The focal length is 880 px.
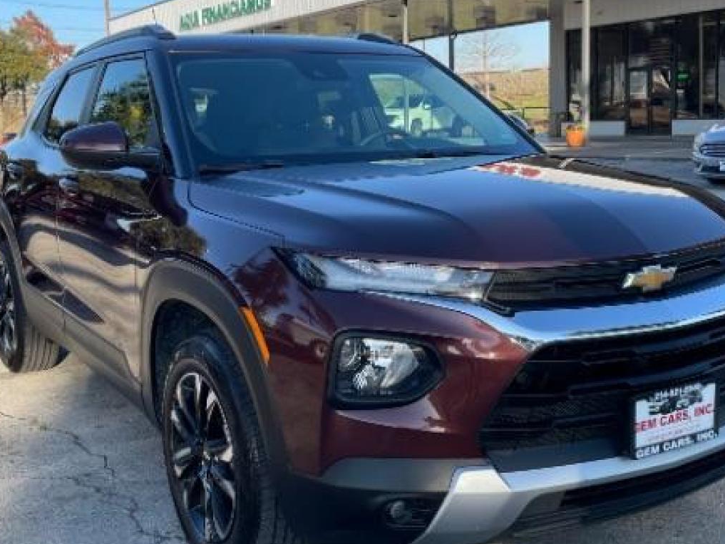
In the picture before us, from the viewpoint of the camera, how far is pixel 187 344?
286 centimetres

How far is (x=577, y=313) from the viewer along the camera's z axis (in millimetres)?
2285

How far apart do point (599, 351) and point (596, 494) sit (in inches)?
15.7

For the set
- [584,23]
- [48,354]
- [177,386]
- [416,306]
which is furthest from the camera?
[584,23]

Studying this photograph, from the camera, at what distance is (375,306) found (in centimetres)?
226

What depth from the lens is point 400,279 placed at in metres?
2.30

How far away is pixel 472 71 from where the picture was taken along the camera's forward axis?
226 feet

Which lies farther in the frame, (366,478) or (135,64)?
(135,64)

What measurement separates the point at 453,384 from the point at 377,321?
9.7 inches

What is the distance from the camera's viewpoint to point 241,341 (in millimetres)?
2533

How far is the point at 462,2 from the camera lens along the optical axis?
25.3 metres

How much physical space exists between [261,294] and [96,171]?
152cm

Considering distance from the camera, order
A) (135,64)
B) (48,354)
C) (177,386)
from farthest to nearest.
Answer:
(48,354) > (135,64) > (177,386)

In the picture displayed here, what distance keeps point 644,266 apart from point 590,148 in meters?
19.6

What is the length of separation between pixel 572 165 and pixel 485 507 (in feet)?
5.57

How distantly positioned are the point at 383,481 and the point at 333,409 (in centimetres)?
22

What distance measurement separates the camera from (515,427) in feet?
7.56

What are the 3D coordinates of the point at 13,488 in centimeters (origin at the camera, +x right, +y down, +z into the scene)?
(-145, 89, 370)

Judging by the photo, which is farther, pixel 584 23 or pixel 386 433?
pixel 584 23

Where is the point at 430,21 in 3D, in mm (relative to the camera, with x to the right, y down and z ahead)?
(2282, -8451, 29444)

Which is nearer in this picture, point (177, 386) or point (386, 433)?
point (386, 433)

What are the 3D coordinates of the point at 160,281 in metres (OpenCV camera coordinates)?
(-0.68, 0.03, 2.98)

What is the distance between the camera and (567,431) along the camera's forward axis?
2.35m
